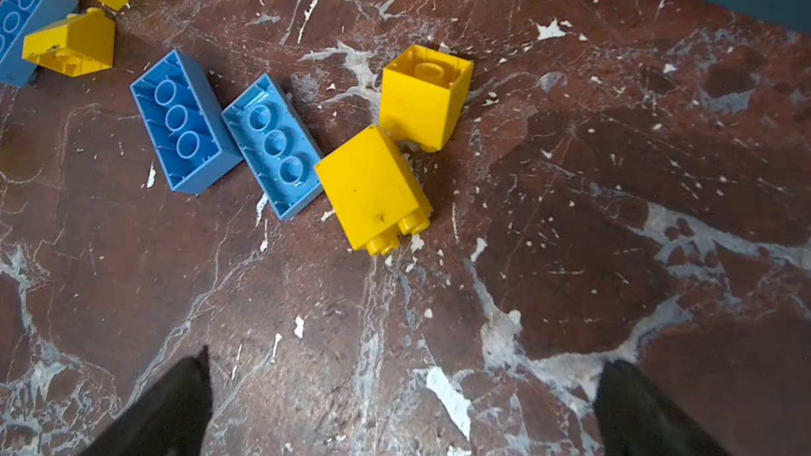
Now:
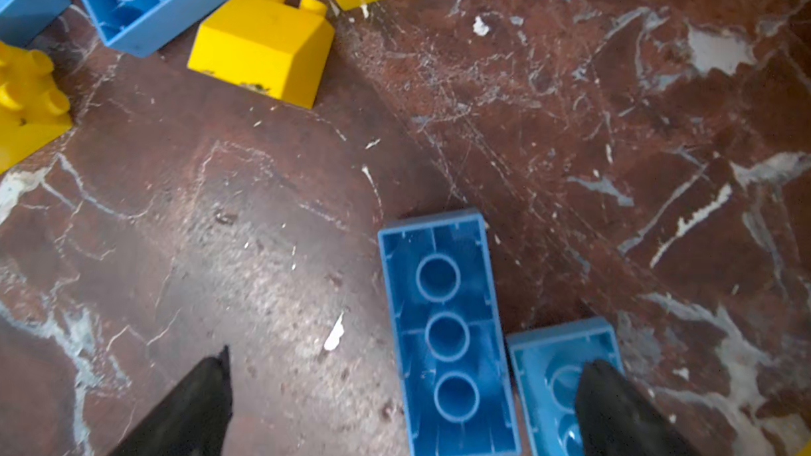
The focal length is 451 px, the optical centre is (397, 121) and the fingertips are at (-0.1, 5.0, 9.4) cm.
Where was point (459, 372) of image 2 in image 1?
[187, 131]
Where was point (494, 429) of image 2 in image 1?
[209, 149]
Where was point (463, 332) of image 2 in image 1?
[183, 111]
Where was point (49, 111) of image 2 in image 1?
out of view
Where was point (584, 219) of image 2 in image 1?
[259, 39]
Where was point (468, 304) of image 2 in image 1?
[185, 97]
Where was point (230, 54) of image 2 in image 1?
[38, 40]
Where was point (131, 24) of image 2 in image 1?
[0, 61]
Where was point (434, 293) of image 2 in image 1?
[165, 101]
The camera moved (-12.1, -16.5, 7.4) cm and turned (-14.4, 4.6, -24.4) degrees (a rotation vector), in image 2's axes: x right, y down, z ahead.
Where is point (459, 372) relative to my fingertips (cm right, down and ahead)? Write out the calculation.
Match in image 1: (187, 131)
Lens distortion: small
Without the rotation = (187, 131) rotated by (14.4, -4.6, 24.4) degrees = (171, -89)
Disparity in y = -89 − 372 = -461 px
Pixels from centre = -89 − 121 = -210 px
Depth = (focal length × move down − pixels from centre × move ahead) ÷ disparity = (451 × (-16.5) − (-210) × 7.4) ÷ (-461) = (-7441.5 − (-1554)) ÷ (-461) = -5887.5 ÷ (-461) = 12.8 cm
Right of the camera ≈ 1.8 cm
Down from the camera ≈ 6.7 cm
Offset = (right, down, depth) − fingertips = (1.8, 6.7, 12.8) − (-0.1, 5.0, 9.4) = (1.9, 1.7, 3.4) cm
Would the fingertips close on that exact spot? no
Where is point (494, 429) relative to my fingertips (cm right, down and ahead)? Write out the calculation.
Match in image 1: (209, 149)
Lens distortion: small
Without the rotation = (209, 149) rotated by (14.4, -4.6, 24.4) degrees = (188, -59)
Disparity in y = -59 − 429 = -488 px
Pixels from centre = -59 − 121 = -180 px
Depth = (focal length × move down − pixels from centre × move ahead) ÷ disparity = (451 × (-16.5) − (-180) × 7.4) ÷ (-488) = (-7441.5 − (-1332)) ÷ (-488) = -6109.5 ÷ (-488) = 12.5 cm
Right of the camera ≈ 2.7 cm
Down from the camera ≈ 8.0 cm
Offset = (right, down, depth) − fingertips = (2.7, 8.0, 12.5) − (-0.1, 5.0, 9.4) = (2.8, 3.0, 3.1) cm
Would the fingertips close on that exact spot? no
